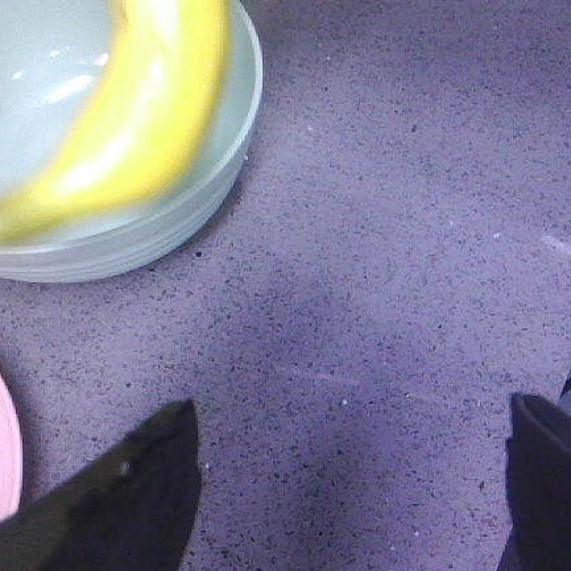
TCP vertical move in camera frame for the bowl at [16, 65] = Up.
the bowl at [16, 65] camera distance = 14.7 inches.
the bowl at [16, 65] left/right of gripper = Left.
